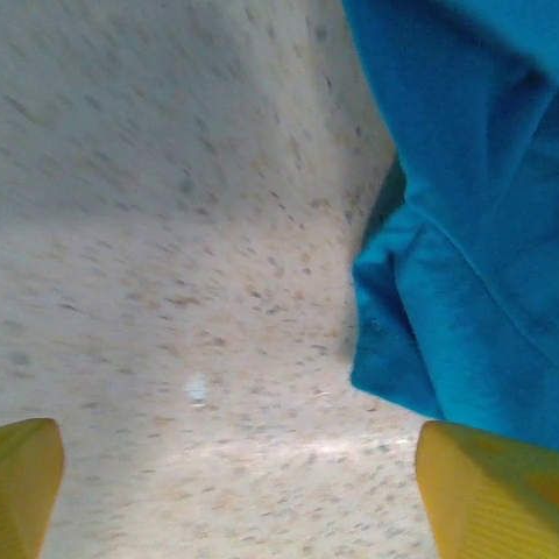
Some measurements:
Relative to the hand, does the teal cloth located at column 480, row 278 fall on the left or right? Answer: right
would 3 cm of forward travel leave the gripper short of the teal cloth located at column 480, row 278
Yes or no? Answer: yes
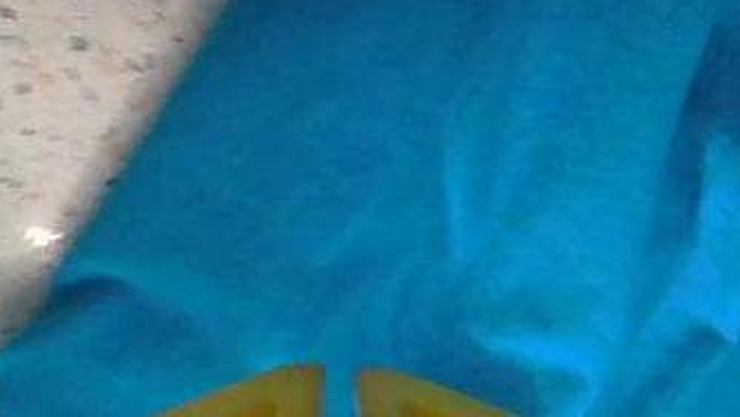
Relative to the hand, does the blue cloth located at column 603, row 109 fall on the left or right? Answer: right
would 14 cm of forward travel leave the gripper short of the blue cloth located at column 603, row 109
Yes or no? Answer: no
